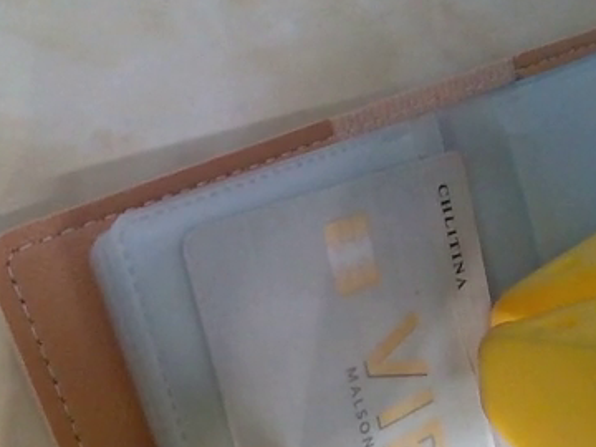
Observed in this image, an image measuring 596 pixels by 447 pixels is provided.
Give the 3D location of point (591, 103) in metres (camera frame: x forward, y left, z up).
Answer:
(0.137, -0.058, 0.024)

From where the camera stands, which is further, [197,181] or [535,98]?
[535,98]

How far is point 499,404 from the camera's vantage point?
100 mm

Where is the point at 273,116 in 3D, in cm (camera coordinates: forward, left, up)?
(10.8, 0.4, 1.7)

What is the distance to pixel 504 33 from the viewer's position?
13.6cm

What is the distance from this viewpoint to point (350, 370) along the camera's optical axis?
10.0 cm

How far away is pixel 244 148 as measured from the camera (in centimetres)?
10.5

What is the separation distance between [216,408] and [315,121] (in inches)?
1.99

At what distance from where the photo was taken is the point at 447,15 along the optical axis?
0.129 metres

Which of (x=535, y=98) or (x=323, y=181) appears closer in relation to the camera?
(x=323, y=181)

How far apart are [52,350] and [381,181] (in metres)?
0.057

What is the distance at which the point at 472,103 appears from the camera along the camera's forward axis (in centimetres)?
12.2

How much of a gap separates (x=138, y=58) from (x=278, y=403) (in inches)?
2.17

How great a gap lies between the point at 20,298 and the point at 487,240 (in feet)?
0.258

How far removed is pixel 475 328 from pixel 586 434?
31mm

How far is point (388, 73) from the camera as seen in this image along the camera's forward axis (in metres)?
0.121

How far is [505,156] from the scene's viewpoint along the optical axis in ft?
0.404

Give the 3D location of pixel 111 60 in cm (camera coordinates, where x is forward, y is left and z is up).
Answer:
(9.5, 2.7, 2.4)

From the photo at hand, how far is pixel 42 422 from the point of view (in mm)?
86

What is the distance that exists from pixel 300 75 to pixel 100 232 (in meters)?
0.043
